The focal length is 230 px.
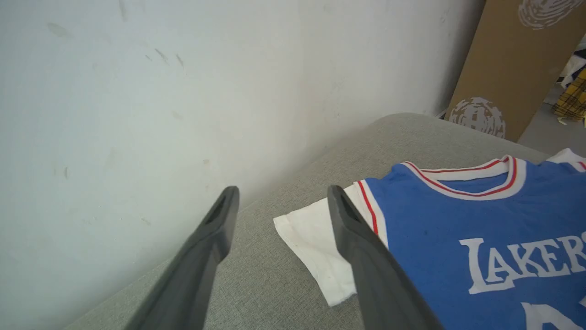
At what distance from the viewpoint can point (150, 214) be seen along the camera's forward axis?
358 millimetres

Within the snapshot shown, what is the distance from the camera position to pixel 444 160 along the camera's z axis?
1.148 feet

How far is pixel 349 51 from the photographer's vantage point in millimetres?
450

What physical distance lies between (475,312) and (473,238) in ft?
0.259

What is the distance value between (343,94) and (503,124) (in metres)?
0.657

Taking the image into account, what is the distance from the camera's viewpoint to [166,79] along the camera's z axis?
28.3 cm

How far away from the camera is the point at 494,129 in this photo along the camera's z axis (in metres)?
0.773

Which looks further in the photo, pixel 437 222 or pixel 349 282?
pixel 437 222

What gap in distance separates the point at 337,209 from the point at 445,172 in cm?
31.4

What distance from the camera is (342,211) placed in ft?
0.287

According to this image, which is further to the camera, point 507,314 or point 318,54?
point 318,54

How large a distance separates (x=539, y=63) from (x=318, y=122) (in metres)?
0.692

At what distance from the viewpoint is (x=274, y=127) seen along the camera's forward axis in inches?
16.79

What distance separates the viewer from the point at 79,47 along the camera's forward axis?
220 mm

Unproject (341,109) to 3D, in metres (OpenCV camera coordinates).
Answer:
(0.116, -0.112, 0.525)

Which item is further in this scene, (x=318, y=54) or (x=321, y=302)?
(x=318, y=54)

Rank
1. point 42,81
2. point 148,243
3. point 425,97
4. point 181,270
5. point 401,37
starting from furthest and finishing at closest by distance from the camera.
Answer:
point 425,97 > point 401,37 > point 148,243 > point 42,81 > point 181,270

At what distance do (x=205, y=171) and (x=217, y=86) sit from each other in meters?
0.142

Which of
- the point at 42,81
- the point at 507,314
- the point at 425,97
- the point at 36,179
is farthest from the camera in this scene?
the point at 425,97

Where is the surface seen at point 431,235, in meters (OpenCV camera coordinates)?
(0.156, 0.086, 0.250)

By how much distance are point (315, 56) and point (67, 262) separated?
504mm

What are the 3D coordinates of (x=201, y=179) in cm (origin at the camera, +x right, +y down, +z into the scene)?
(-15.3, 3.6, 38.6)

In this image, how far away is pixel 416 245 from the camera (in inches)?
9.57
